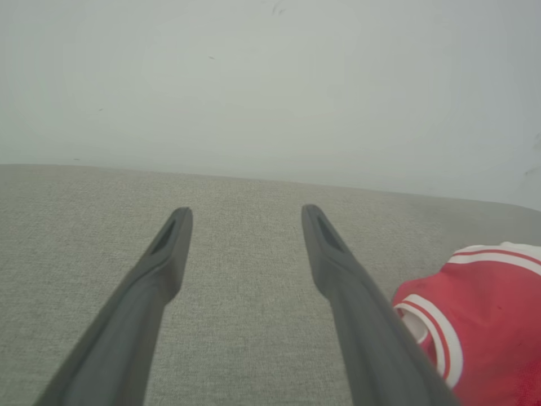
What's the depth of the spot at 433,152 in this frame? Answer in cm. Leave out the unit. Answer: 65.2
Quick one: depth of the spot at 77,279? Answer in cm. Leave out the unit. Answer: 22.7
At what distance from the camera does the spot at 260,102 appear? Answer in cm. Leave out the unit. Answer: 54.1
